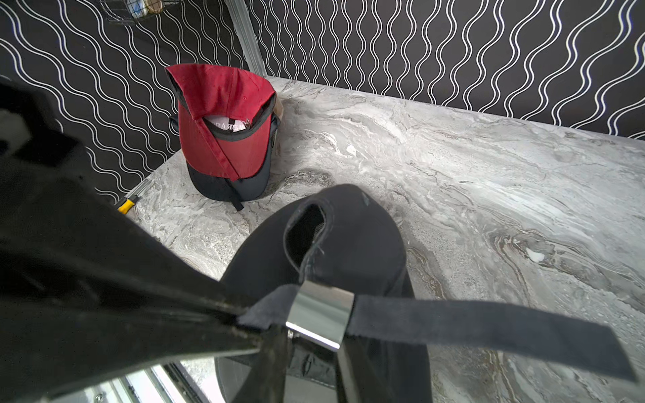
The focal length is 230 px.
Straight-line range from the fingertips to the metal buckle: 3 cm.
